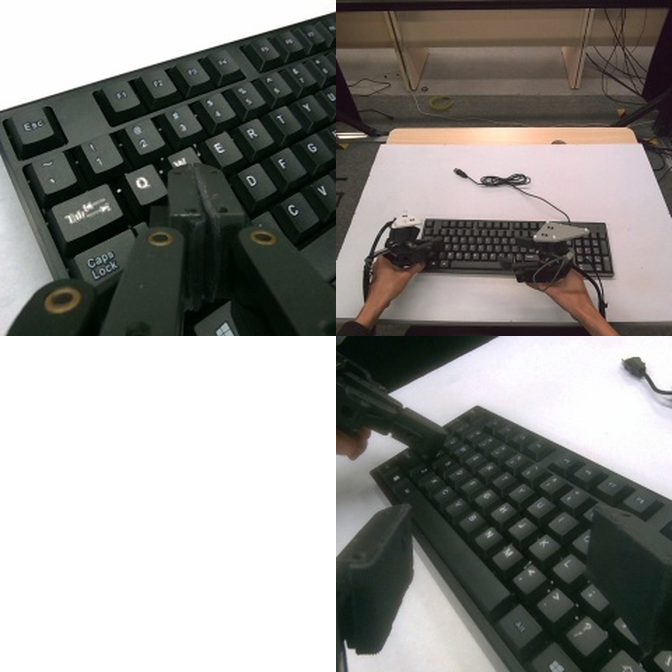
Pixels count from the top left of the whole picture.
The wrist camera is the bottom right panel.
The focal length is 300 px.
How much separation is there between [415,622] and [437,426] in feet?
0.49

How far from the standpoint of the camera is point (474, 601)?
16.5 cm

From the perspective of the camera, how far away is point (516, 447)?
9.67 inches

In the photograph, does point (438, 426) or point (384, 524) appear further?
point (438, 426)

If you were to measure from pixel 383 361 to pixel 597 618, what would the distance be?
19.60 inches

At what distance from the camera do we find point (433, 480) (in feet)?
0.77

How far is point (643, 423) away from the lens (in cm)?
26.8

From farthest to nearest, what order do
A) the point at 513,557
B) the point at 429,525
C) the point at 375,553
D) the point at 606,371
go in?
1. the point at 606,371
2. the point at 429,525
3. the point at 513,557
4. the point at 375,553

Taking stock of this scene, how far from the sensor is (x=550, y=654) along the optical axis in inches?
5.34

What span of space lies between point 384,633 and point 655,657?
0.365 ft

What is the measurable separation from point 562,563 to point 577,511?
3.8cm

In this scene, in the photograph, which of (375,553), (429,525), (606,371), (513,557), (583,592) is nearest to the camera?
(375,553)

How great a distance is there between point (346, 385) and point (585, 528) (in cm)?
18.4

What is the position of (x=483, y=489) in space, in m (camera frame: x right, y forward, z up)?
(-0.015, 0.218, 0.011)

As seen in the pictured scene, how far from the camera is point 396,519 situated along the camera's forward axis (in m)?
0.09

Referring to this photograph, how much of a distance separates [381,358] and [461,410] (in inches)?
9.21

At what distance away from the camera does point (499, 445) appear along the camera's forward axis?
9.79 inches

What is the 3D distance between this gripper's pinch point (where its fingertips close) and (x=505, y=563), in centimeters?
6.4

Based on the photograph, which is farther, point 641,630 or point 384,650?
point 384,650

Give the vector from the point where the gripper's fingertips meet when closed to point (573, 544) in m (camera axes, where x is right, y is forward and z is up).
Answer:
(0.040, 0.059, -0.013)

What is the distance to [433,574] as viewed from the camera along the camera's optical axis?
0.20m

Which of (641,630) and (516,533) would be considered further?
(516,533)

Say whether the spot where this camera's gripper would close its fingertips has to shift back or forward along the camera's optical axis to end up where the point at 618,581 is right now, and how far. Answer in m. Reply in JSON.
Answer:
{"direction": "back", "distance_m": 0.026}

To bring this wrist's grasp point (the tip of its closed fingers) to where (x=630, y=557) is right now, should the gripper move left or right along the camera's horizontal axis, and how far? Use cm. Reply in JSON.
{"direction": "right", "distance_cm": 3.5}

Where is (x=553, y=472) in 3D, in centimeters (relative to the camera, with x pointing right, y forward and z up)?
(3.4, 21.9, 2.2)

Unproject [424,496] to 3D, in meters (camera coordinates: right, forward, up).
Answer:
(-0.062, 0.233, 0.006)

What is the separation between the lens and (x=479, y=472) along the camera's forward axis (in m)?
0.23
